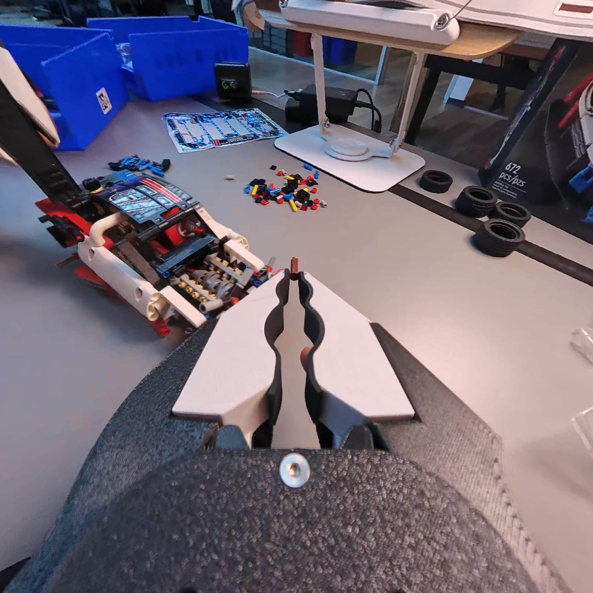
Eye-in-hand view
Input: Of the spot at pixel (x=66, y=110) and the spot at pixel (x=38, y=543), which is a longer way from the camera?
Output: spot at pixel (x=66, y=110)
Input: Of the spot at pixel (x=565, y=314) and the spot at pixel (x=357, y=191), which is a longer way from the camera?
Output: spot at pixel (x=357, y=191)
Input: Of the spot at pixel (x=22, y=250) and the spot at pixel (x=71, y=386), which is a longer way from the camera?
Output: spot at pixel (x=22, y=250)
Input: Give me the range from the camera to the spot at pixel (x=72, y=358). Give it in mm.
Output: 190
